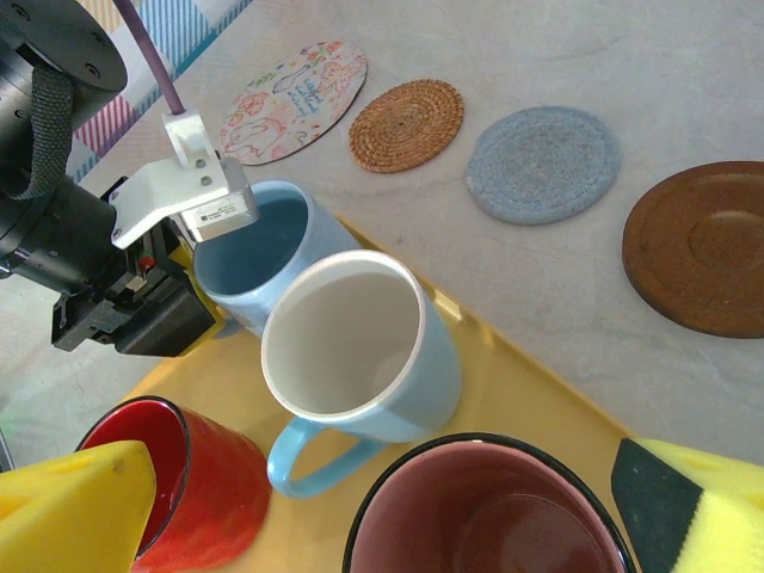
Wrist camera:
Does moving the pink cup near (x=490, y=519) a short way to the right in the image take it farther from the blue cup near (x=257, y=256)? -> yes
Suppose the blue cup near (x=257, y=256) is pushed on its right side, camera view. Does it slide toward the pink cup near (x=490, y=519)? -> no
